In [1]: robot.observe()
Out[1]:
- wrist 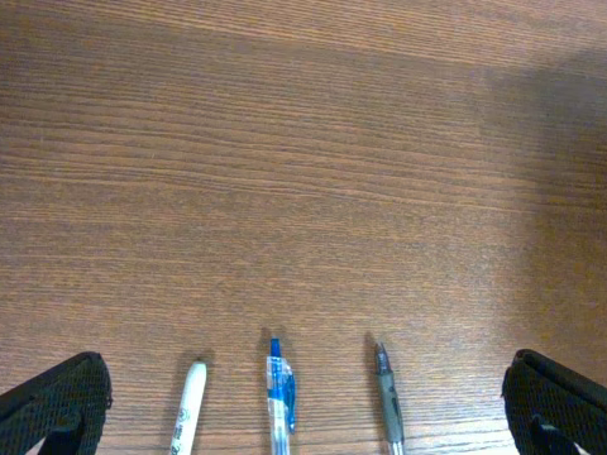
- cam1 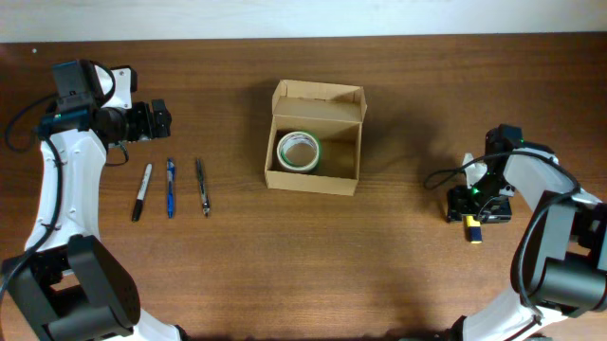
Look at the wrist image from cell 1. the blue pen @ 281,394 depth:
23.4 cm
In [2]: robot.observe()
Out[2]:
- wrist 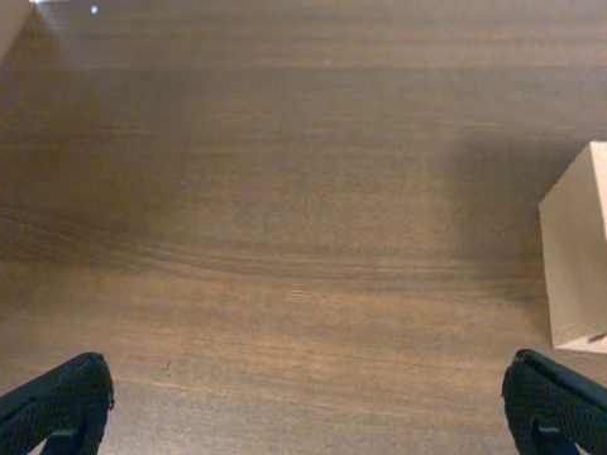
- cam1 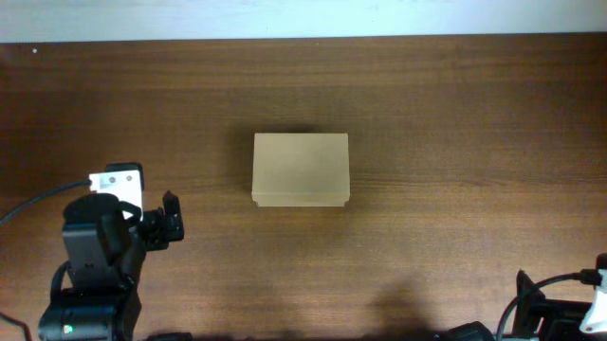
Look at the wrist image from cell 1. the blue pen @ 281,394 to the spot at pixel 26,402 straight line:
18.0 cm
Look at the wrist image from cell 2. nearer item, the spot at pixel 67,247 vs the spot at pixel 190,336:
the spot at pixel 190,336
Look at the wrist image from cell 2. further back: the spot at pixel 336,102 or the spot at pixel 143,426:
the spot at pixel 336,102
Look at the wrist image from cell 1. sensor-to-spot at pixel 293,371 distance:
24.5 cm
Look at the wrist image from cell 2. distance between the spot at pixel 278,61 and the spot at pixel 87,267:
32.3 cm
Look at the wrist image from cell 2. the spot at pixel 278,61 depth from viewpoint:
51.0 cm
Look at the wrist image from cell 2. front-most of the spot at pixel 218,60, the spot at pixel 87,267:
the spot at pixel 87,267
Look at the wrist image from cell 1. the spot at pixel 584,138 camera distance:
29.1 cm
